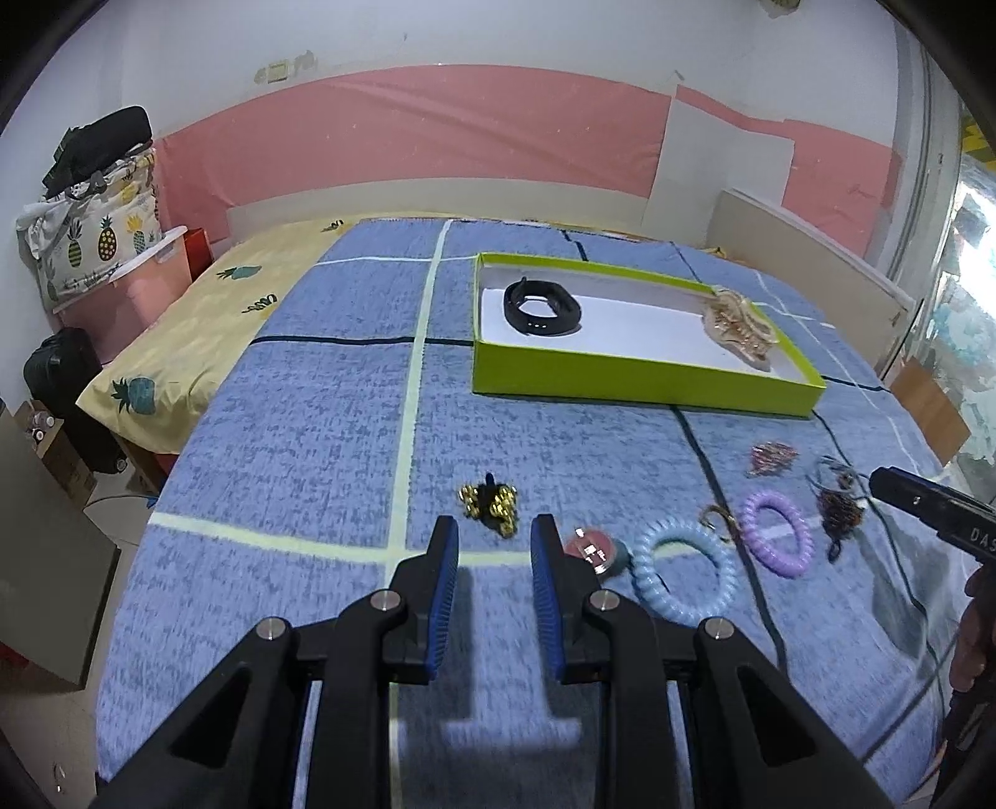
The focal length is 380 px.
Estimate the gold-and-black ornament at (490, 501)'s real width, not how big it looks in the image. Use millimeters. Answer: 27 mm.
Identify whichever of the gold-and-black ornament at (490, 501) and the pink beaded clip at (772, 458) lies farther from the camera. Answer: The pink beaded clip.
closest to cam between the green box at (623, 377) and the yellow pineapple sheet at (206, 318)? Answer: The green box.
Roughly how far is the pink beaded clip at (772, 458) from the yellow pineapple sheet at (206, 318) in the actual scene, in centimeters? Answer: 109.9 cm.
